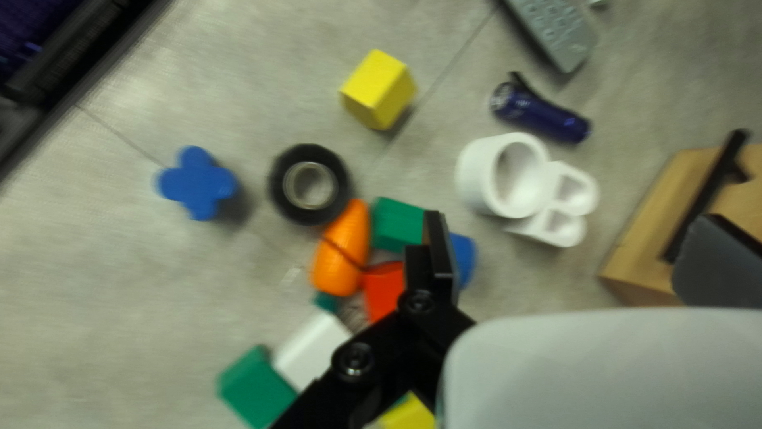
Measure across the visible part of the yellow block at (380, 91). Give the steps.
True size ~ 4.3 cm
Edge pixels: (354, 71), (403, 109)
Size in pixels = sqrt((403 - 354)**2 + (109 - 71)**2) = 62 px
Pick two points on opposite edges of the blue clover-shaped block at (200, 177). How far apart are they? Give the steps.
True size ~ 3.0 cm
Edge pixels: (181, 202), (213, 163)
Size in pixels = sqrt((213 - 181)**2 + (202 - 163)**2) = 50 px
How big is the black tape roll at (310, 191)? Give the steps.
True size ~ 5.4 cm
Edge pixels: (304, 144), (314, 225)
Size in pixels = sqrt((314 - 304)**2 + (225 - 144)**2) = 82 px
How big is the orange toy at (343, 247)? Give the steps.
True size ~ 6.9 cm
Edge pixels: (329, 293), (360, 199)
Size in pixels = sqrt((360 - 329)**2 + (293 - 199)**2) = 99 px
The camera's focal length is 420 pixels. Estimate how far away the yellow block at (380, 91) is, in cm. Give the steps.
Distance = focal length * true size / size in pixels = 420 * 4.3 / 62 = 29.1 cm
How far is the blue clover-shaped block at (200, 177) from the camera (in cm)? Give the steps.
Distance = focal length * true size / size in pixels = 420 * 3.0 / 50 = 25.2 cm
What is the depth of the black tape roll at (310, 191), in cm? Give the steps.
Distance = focal length * true size / size in pixels = 420 * 5.4 / 82 = 27.7 cm
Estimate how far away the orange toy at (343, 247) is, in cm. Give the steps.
Distance = focal length * true size / size in pixels = 420 * 6.9 / 99 = 29.3 cm
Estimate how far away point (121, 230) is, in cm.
27.7
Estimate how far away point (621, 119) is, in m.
0.406
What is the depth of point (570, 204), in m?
0.355
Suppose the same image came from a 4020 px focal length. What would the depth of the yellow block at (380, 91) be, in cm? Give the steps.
Distance = focal length * true size / size in pixels = 4020 * 4.3 / 62 = 278.8 cm
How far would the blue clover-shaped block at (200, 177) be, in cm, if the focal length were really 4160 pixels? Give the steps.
Distance = focal length * true size / size in pixels = 4160 * 3.0 / 50 = 249.6 cm
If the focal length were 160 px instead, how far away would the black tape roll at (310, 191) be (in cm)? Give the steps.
Distance = focal length * true size / size in pixels = 160 * 5.4 / 82 = 10.5 cm
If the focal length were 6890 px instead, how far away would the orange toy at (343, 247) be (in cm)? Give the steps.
Distance = focal length * true size / size in pixels = 6890 * 6.9 / 99 = 480.2 cm
